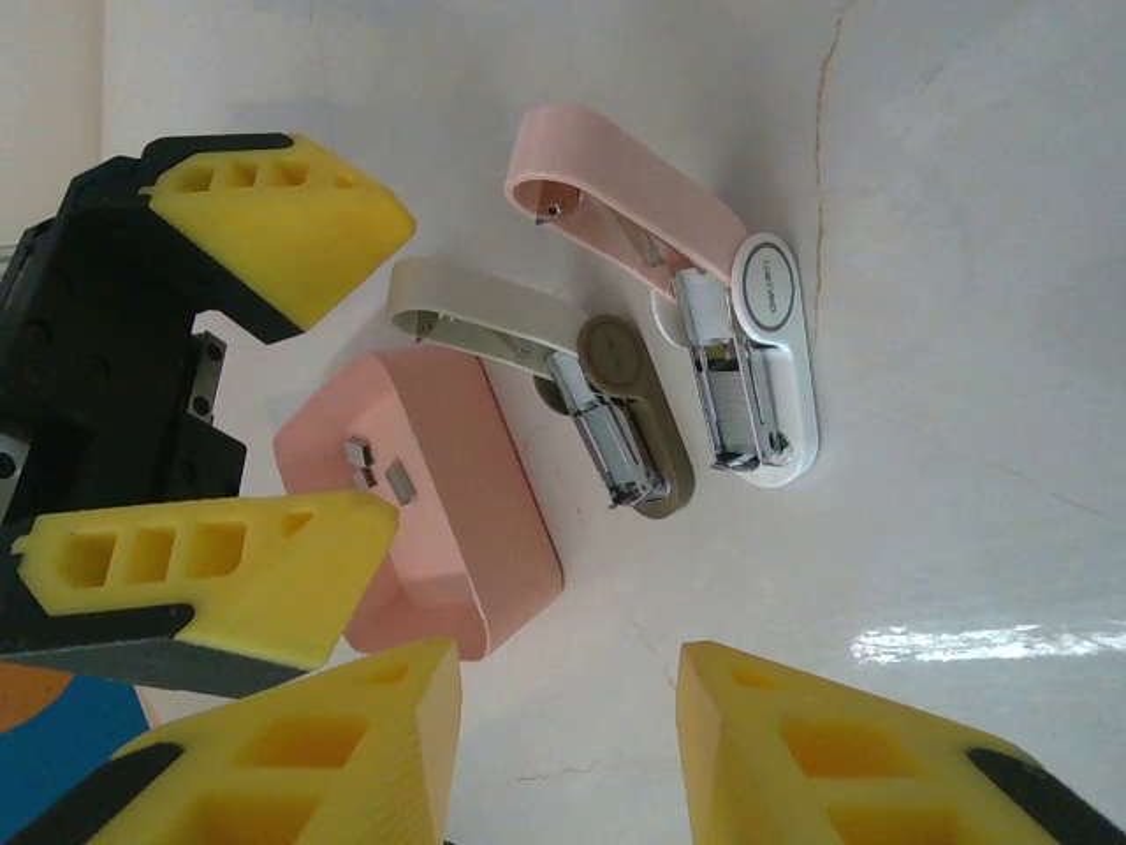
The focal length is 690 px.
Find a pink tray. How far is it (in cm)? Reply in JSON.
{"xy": [477, 548], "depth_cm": 25.5}
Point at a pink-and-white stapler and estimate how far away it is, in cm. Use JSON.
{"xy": [739, 337], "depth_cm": 16.5}
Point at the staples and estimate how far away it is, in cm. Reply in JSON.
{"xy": [398, 483], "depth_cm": 36.2}
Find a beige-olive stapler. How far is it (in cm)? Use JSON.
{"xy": [599, 396], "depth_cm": 20.7}
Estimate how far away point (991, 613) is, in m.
0.157
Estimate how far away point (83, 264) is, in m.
0.171
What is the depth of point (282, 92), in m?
0.354
